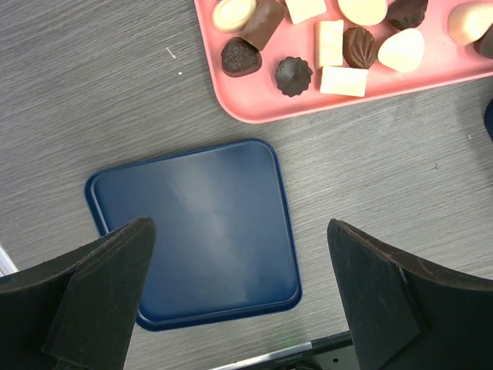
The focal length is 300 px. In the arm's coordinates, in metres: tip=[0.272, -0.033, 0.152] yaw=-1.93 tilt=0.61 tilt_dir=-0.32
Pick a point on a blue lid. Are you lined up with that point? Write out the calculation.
Blue lid: pixel (223, 262)
Spot straight below the gripper: (246, 167)
Offset right in the picture: about -0.024 m
Offset up in the picture: about -0.102 m
Picture right, in the arm's axes = (cos(yaw), sin(yaw)) = (cos(-1.93), sin(-1.93)) = (-0.352, -0.936)
Picture up, in the arm's axes = (-sin(yaw), cos(yaw)) = (0.936, -0.352)
Move = offset right * picture right + offset up * picture up = -0.024 * (-0.352, -0.936) + (-0.102) * (0.936, -0.352) = (-0.087, 0.058) m
New position = tip + move = (0.272, -0.033) + (-0.087, 0.058) = (0.185, 0.025) m
Distance to move = sqrt((-0.087)^2 + 0.058^2) = 0.105 m
Lined up (within 0.02 m)? 0.105 >= 0.02, so no
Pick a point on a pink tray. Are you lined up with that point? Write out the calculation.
Pink tray: pixel (250, 98)
Spot straight below the gripper: (246, 167)
Offset right in the picture: about 0.004 m
Offset up in the picture: about 0.061 m
Picture right, in the arm's axes = (cos(yaw), sin(yaw)) = (cos(-1.93), sin(-1.93)) = (-0.352, -0.936)
Picture up, in the arm's axes = (-sin(yaw), cos(yaw)) = (0.936, -0.352)
Move = offset right * picture right + offset up * picture up = 0.004 * (-0.352, -0.936) + 0.061 * (0.936, -0.352) = (0.056, -0.025) m
New position = tip + move = (0.272, -0.033) + (0.056, -0.025) = (0.328, -0.058) m
Distance to move = sqrt(0.056^2 + (-0.025)^2) = 0.061 m
Lined up (within 0.02 m)? 0.061 >= 0.02, so no
